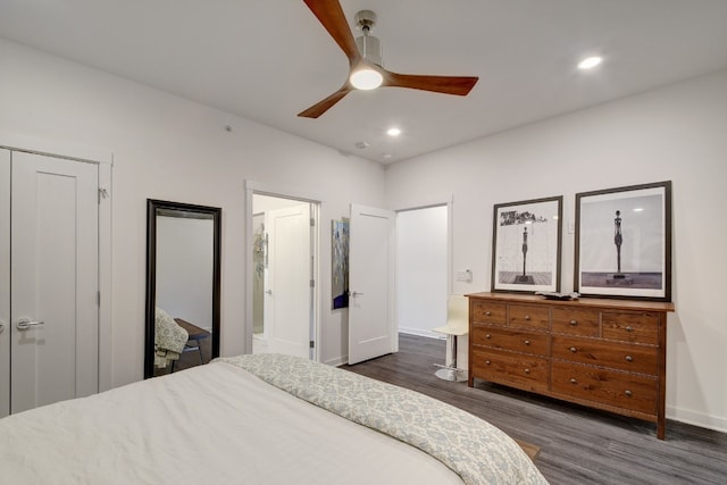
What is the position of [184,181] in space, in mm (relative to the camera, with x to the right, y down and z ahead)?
(-1603, -549, 3039)

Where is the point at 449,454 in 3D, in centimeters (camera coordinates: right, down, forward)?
(29, 71, 114)

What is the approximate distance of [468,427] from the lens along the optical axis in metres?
1.31

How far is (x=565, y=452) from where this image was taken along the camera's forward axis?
2.39 meters

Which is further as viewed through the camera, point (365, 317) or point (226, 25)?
point (365, 317)

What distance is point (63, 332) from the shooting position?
242 cm

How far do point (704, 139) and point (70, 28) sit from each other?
4.67 meters

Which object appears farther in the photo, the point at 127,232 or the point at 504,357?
the point at 504,357

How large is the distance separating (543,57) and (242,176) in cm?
280

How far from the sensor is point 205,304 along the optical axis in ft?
10.2

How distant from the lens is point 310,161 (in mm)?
4090

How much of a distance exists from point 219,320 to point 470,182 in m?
3.18

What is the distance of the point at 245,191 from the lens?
137 inches

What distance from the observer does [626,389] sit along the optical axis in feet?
8.67

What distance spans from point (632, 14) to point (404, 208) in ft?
10.3

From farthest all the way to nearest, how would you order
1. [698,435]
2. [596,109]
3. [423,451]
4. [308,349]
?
[308,349]
[596,109]
[698,435]
[423,451]

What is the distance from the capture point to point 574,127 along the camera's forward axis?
11.0ft

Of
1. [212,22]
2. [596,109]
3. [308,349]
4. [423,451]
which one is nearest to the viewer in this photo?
[423,451]

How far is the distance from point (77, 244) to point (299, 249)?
2324 mm

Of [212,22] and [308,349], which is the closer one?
[212,22]

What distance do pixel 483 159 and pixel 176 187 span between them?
3280 mm

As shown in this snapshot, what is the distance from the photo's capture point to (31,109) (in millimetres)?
2326

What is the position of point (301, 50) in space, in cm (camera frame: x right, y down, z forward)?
(-43, -135, 238)
